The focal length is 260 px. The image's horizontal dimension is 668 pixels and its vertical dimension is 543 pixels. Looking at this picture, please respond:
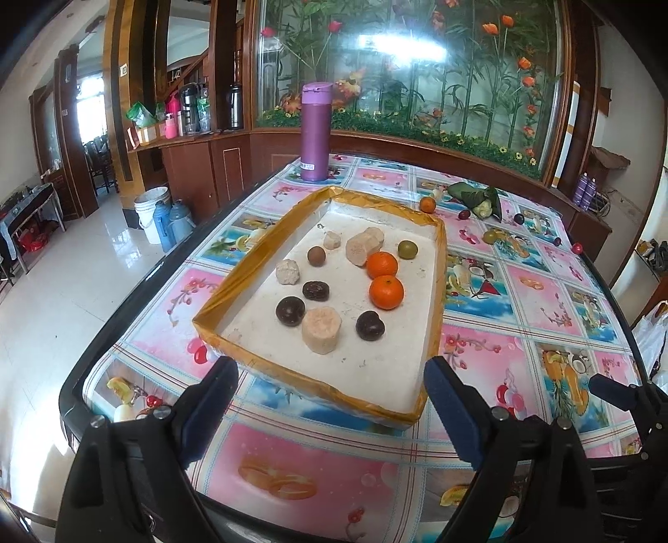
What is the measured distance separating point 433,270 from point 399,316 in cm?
9.7

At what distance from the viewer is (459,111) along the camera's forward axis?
3.325ft

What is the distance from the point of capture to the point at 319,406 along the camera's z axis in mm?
181

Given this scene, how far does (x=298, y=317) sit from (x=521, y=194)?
60.51 inches

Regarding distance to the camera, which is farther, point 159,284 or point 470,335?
point 159,284

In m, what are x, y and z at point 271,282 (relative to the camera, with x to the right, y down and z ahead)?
(-0.064, -0.006, 0.278)

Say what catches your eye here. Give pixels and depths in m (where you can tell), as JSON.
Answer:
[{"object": "tray", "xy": [434, 293]}, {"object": "green fruit", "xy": [407, 249], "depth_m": 0.314}]

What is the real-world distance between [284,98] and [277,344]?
57.99 inches

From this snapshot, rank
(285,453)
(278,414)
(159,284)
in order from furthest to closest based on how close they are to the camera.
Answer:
(159,284)
(278,414)
(285,453)

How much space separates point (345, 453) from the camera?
152mm

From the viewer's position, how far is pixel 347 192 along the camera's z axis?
0.366 meters

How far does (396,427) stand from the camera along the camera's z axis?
16.1 cm

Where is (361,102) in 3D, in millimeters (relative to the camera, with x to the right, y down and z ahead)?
(172, -995, 1114)

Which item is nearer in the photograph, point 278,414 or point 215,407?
point 215,407

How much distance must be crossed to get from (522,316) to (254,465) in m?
0.333

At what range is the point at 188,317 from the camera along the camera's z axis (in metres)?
0.236

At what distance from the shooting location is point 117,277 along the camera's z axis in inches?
54.13

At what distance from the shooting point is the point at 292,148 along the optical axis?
4.173 ft
